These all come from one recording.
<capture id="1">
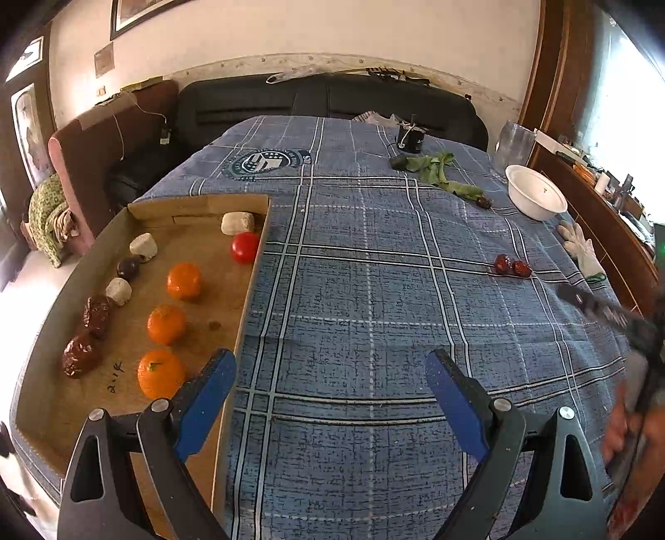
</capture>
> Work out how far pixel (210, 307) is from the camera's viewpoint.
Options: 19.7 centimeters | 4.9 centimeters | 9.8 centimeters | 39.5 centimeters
19.7 centimeters
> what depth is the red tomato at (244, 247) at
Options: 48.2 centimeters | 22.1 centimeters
22.1 centimeters
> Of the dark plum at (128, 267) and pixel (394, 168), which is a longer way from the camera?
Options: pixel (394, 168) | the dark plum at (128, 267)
pixel (394, 168)
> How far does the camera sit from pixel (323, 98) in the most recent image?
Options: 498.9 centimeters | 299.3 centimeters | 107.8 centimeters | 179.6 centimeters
107.8 centimeters
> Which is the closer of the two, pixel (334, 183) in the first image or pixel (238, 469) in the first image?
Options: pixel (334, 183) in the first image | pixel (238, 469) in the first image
pixel (238, 469) in the first image
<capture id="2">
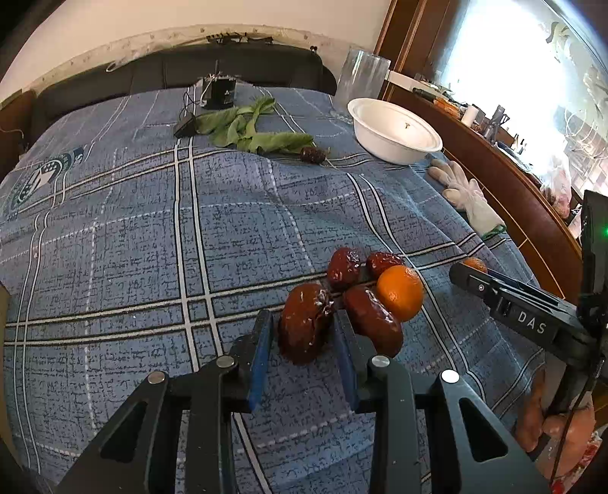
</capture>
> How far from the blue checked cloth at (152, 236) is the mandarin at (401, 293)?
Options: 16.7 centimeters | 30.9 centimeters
16.7 centimeters
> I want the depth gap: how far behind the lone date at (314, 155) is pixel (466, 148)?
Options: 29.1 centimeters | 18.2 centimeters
29.1 centimeters
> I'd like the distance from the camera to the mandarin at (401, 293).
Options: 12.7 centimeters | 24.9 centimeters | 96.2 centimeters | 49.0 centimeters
12.7 centimeters
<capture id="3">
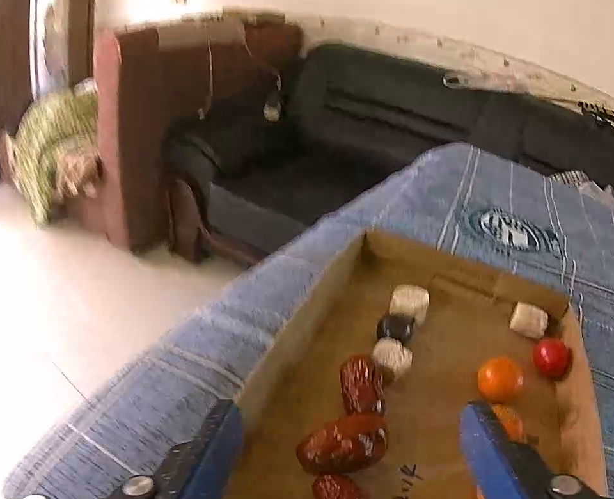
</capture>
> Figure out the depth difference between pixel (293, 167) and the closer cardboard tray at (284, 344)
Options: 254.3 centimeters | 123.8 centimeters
123.8 centimeters
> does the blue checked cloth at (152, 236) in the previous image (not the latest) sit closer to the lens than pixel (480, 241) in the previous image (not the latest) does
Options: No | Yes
Yes
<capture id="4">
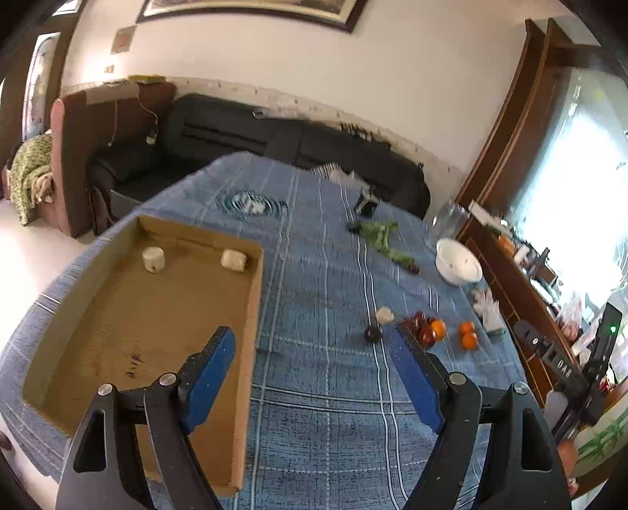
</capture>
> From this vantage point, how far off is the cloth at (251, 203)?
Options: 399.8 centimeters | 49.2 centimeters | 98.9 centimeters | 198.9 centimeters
49.2 centimeters
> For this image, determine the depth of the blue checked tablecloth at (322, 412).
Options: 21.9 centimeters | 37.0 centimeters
21.9 centimeters
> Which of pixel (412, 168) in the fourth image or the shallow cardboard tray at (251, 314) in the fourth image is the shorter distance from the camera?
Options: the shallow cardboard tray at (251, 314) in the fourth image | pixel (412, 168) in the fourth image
the shallow cardboard tray at (251, 314) in the fourth image
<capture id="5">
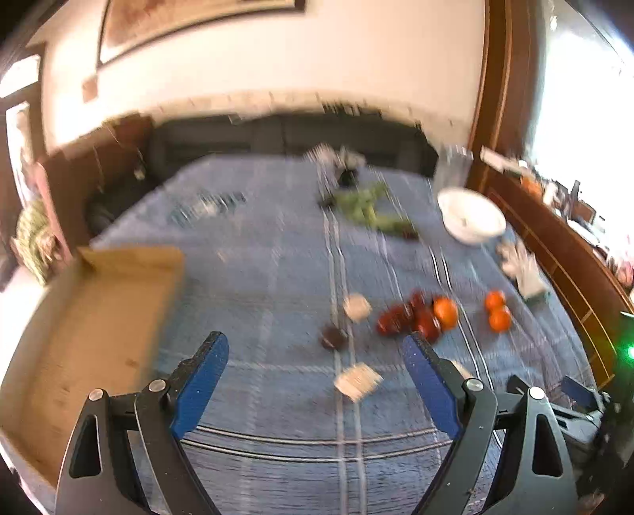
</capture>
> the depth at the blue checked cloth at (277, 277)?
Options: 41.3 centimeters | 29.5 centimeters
29.5 centimeters
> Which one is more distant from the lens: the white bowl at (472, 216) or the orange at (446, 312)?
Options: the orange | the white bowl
the white bowl
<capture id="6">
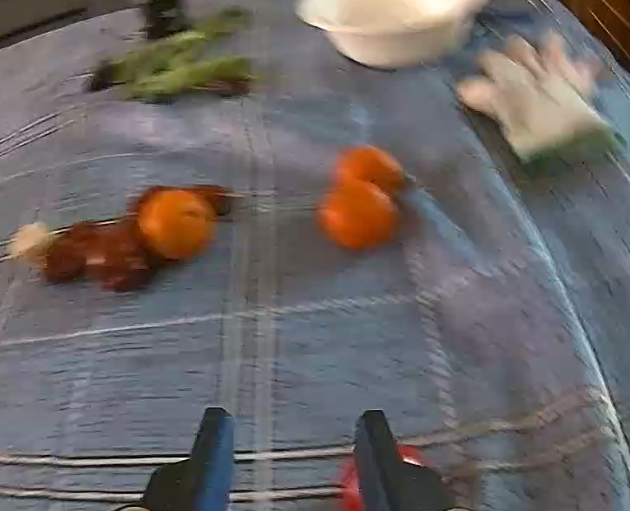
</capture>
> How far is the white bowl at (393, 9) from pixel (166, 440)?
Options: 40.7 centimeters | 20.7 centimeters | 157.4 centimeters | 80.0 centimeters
40.7 centimeters
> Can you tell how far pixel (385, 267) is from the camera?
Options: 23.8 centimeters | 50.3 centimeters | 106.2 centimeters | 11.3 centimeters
23.8 centimeters
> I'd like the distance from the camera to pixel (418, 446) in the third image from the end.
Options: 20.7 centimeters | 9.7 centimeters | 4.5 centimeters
20.7 centimeters
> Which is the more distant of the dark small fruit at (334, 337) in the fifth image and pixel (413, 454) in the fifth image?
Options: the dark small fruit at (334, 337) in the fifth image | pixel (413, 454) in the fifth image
the dark small fruit at (334, 337) in the fifth image
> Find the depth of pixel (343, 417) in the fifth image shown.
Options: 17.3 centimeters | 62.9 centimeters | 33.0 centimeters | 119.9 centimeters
17.3 centimeters
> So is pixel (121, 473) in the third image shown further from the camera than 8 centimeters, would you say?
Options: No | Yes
Yes
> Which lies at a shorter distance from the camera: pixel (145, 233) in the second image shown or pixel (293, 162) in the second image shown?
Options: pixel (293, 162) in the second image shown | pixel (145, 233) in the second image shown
pixel (145, 233) in the second image shown
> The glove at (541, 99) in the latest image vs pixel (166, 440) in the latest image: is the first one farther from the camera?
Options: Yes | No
Yes
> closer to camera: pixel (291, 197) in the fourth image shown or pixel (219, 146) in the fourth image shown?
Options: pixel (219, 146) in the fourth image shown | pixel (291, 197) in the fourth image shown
pixel (291, 197) in the fourth image shown
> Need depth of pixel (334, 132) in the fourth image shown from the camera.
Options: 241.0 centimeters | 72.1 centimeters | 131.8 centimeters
131.8 centimeters
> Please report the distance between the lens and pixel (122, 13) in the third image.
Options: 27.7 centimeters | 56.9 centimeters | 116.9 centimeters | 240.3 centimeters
240.3 centimeters
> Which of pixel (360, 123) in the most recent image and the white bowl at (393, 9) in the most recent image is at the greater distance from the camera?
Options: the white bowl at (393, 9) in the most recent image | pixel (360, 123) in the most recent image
the white bowl at (393, 9) in the most recent image
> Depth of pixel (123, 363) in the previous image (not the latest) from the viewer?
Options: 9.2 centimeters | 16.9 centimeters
16.9 centimeters
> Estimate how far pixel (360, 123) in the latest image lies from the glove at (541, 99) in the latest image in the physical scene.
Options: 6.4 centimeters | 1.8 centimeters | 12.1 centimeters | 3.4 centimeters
12.1 centimeters
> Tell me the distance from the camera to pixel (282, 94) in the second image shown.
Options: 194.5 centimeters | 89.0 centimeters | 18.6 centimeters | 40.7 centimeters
40.7 centimeters
